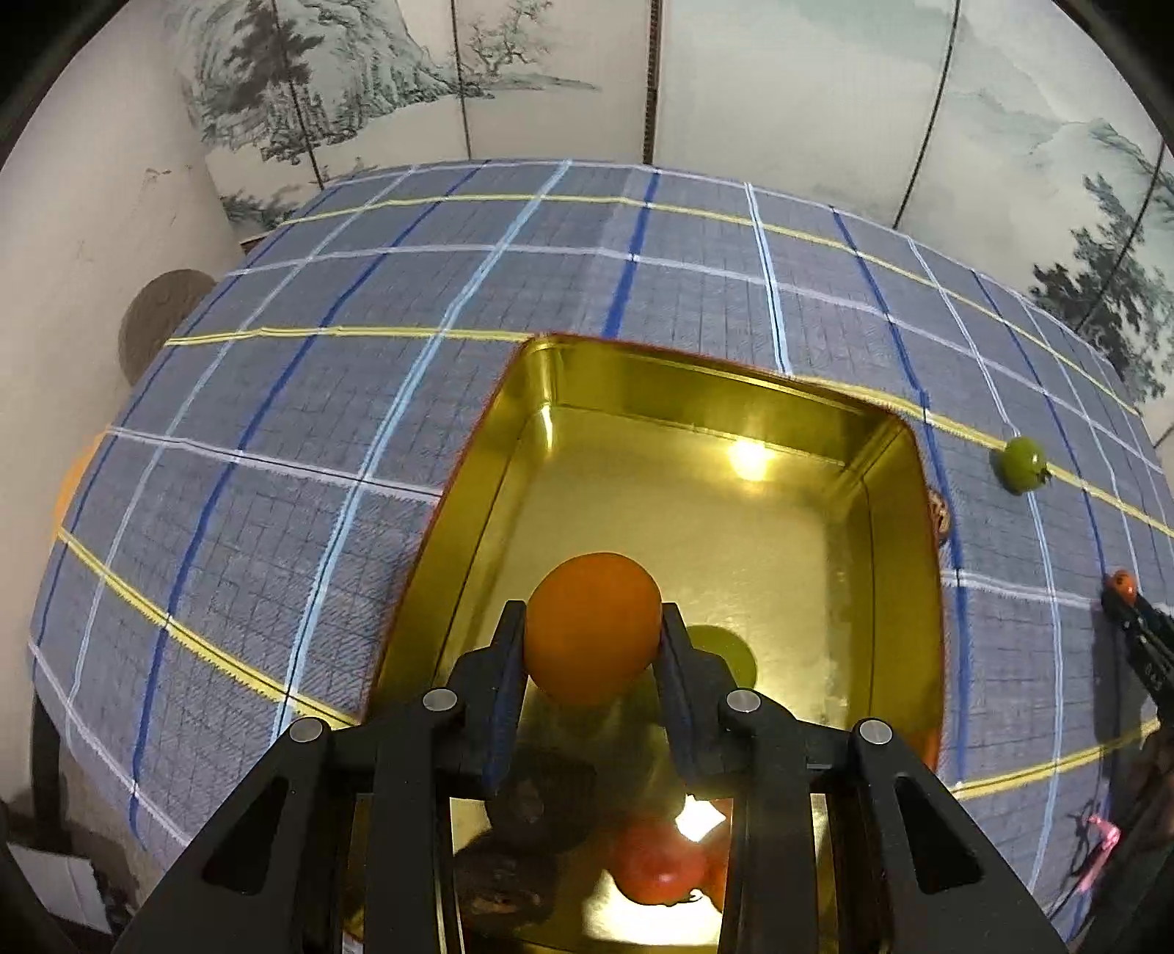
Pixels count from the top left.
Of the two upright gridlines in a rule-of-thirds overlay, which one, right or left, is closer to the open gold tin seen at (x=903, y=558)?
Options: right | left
right
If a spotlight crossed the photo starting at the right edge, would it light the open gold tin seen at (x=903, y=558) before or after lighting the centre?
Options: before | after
before
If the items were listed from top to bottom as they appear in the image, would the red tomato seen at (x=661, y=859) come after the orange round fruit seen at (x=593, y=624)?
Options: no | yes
yes
